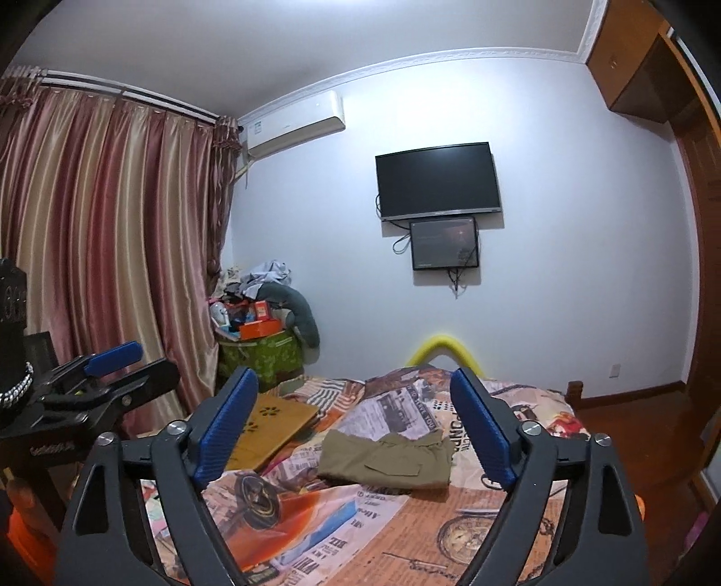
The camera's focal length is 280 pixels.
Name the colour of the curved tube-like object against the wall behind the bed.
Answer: Yellow
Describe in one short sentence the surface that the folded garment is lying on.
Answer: It is lying on a bed covered with a colourful sheet printed with newspaper-style patterns.
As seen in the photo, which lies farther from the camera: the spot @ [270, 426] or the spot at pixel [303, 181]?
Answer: The spot at pixel [303, 181]
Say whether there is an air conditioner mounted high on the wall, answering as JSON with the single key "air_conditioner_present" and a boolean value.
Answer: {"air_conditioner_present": true}
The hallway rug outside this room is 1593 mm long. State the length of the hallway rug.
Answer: 1593 mm
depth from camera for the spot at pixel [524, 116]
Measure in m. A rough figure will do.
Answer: 1.2 m
